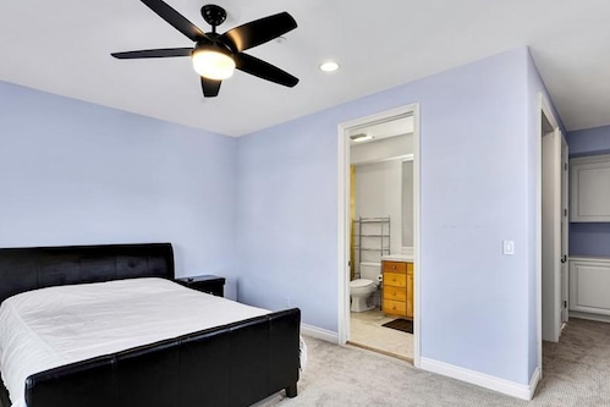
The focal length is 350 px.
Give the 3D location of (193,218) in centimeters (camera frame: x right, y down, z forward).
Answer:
(-147, 20, 463)

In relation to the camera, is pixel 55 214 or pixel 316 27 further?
pixel 55 214

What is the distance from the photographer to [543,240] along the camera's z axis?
12.1 feet

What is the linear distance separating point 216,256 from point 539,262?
12.3 ft

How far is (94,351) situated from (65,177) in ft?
7.91

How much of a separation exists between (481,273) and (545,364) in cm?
133

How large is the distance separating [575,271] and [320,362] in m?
3.93

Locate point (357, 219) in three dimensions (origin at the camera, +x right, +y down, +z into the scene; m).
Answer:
(0.92, 0.28, 6.02)

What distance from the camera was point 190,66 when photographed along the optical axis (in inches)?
116

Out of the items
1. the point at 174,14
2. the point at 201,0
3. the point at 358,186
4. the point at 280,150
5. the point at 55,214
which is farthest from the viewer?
the point at 358,186

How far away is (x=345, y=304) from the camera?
3.72 meters

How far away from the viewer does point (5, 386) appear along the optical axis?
211 centimetres

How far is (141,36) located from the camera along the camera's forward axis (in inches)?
96.1

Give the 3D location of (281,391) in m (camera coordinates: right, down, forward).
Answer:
(-0.17, 1.42, 2.61)

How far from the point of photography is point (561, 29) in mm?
2335

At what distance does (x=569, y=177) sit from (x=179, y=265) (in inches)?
219

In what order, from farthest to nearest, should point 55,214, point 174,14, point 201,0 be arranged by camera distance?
point 55,214, point 201,0, point 174,14

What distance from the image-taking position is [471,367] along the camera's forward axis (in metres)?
2.77

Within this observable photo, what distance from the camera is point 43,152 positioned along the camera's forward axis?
3455 mm

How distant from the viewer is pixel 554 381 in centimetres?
280

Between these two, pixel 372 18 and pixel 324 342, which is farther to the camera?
pixel 324 342

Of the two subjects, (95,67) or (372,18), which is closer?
(372,18)

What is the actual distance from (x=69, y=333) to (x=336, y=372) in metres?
2.04
